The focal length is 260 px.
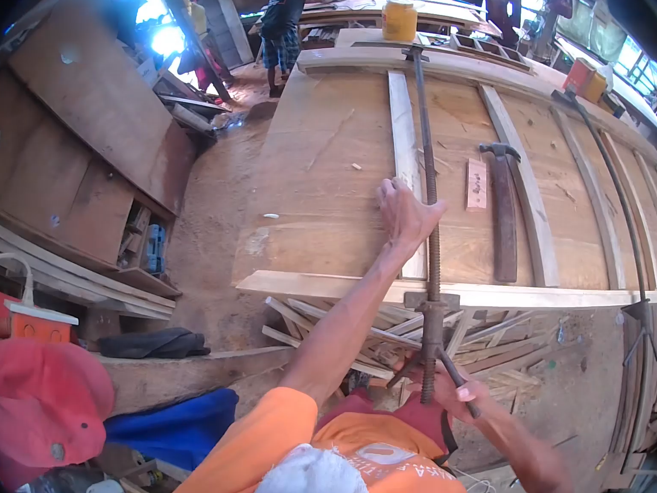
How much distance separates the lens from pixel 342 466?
0.540ft

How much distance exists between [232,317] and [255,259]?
1.261 m

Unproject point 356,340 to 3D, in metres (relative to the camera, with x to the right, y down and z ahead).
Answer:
(0.036, 0.123, 0.328)

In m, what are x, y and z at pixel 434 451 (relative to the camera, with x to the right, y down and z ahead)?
(0.220, 0.431, 0.394)

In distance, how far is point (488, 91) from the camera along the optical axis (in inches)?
22.93

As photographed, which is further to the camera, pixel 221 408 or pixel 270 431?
pixel 221 408

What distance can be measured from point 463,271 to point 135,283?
67.86 inches

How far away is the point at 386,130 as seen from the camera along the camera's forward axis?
59.5 cm

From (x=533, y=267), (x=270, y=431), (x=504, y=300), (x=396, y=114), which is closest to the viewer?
(x=270, y=431)

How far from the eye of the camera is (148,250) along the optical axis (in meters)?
1.606

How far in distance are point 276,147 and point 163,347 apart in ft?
1.682

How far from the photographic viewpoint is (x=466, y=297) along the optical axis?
1.271ft

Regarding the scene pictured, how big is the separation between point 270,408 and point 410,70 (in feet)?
2.795

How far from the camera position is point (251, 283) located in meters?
0.445

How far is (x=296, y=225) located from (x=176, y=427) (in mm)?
467

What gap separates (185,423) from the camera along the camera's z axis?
34.9 cm

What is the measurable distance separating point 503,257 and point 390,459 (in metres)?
0.401

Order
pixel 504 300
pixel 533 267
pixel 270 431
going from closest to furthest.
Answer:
1. pixel 270 431
2. pixel 504 300
3. pixel 533 267

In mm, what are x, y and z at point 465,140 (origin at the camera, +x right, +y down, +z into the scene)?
(339, -270, 555)

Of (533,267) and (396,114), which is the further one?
(396,114)

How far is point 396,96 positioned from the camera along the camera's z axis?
0.597 m

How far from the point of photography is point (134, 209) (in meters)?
1.480

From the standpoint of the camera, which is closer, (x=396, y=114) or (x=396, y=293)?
(x=396, y=293)
